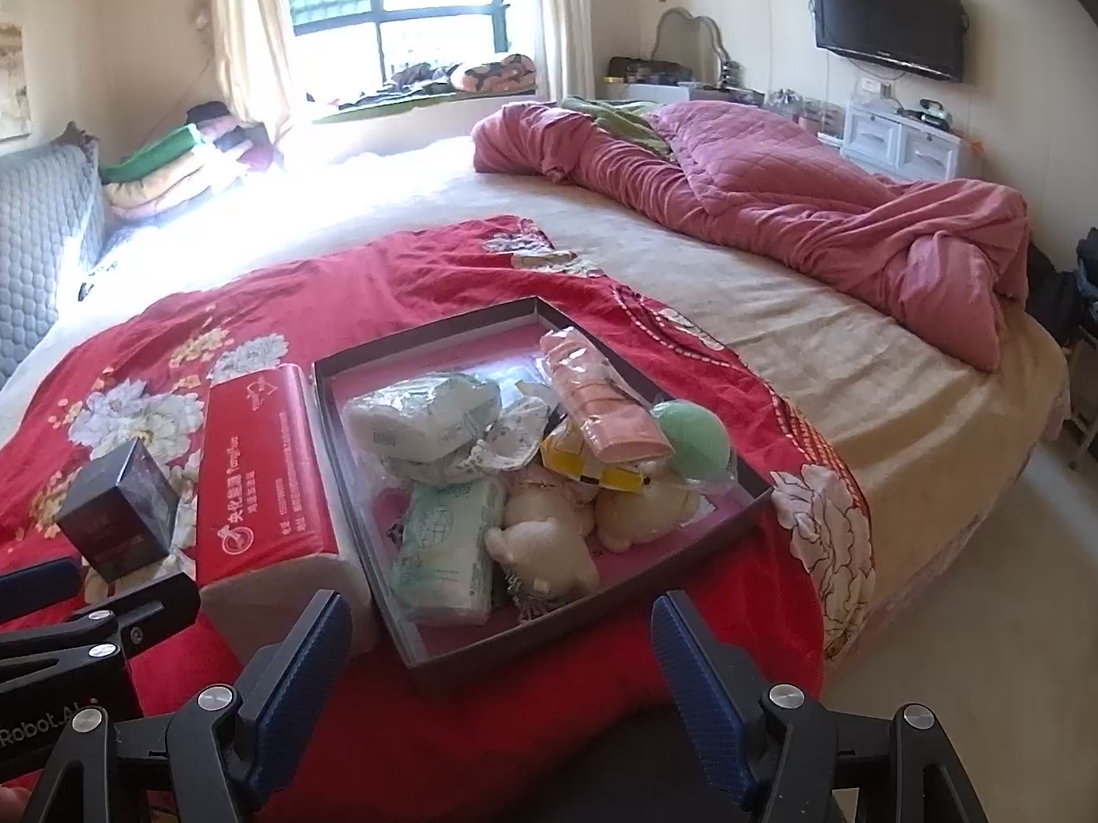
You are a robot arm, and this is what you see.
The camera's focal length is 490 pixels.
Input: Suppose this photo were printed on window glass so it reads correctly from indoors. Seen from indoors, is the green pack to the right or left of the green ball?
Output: left
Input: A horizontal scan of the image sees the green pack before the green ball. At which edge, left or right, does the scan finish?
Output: right
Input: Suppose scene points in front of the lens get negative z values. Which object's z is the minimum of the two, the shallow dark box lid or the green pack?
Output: the shallow dark box lid
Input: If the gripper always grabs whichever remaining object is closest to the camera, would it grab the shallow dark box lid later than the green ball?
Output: yes
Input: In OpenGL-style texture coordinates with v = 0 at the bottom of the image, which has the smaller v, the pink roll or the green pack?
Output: the green pack
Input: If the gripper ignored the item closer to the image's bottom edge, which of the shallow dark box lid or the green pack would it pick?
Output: the shallow dark box lid
